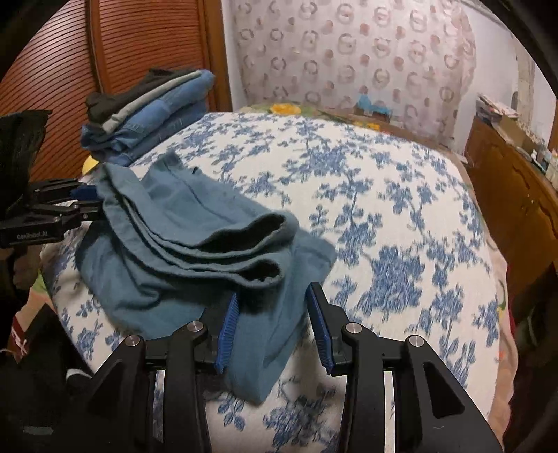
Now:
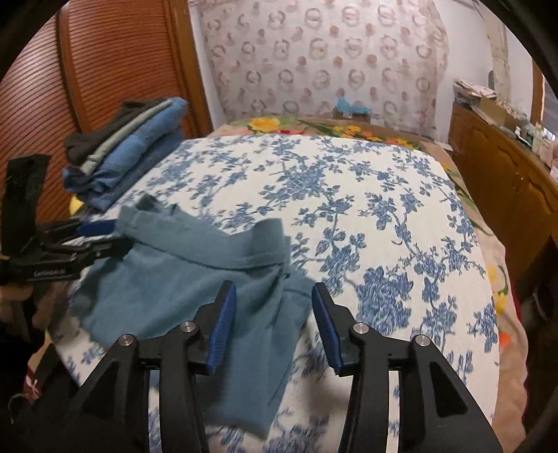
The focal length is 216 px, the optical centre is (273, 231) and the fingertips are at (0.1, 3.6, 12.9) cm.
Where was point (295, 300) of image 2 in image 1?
[311, 261]
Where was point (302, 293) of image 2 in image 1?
[320, 255]
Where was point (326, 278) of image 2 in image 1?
[344, 249]
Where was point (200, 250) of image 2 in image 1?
[220, 211]
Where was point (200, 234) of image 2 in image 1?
[220, 197]
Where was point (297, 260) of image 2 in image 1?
[316, 229]
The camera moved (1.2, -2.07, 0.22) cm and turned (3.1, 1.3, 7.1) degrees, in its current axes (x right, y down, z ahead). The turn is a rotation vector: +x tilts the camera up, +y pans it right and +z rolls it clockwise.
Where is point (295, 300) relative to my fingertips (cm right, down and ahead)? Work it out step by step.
In image 1: (311, 261)
Lens distortion: too large to triangulate
Depth by eye ~ 13.8 cm
Right of the camera ~ 1.5 cm
Down from the camera ~ 4.6 cm
From the fingertips = (right, down, depth) - fingertips = (1.5, 4.6, 13.8) - (0.1, 3.6, 12.9) = (1.4, 1.0, 0.9) cm
Between the fingers? maybe
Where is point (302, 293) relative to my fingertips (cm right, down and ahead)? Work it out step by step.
In image 1: (320, 255)
Lens distortion: small
Without the rotation = (320, 255) rotated by (-3.1, -1.3, -7.1) degrees = (319, 261)
Disparity in y = 261 - 293 = -32 px
Pixels from centre = 261 - 231 = 30 px
Depth = (focal length * move down - pixels from centre * move ahead) / disparity = (216 * (-2.07) - 30 * 0.22) / (-32) = (-447.12 - 6.6) / (-32) = -453.72 / (-32) = 14.2 cm
Right of the camera ~ 2.0 cm
Down from the camera ~ 4.2 cm
From the fingertips = (right, down, depth) - fingertips = (2.0, 4.2, 14.2) - (0.1, 3.6, 12.9) = (1.9, 0.6, 1.3) cm
Between the fingers? maybe
